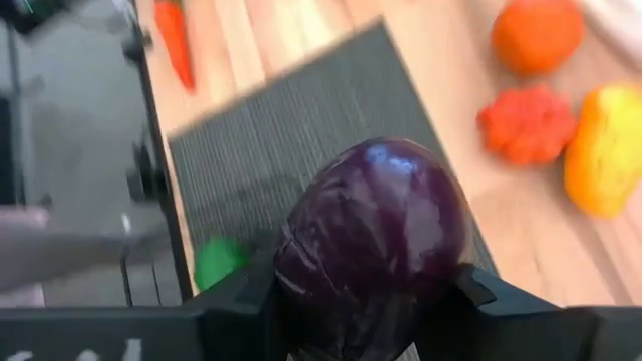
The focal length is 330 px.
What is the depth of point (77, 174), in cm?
158.9
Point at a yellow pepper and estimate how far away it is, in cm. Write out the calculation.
Pixel: (603, 161)
Opposite edges: (603, 87), (603, 216)
Size in pixels = 216 - 87 = 129 px
Real size ≈ 11.4 cm
Distance from the camera = focal length * real size / size in pixels = 330 * 11.4 / 129 = 29.2 cm
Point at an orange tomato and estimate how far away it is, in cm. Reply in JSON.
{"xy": [538, 26], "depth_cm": 28.7}
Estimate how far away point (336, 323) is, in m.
0.071
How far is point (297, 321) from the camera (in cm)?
7.6
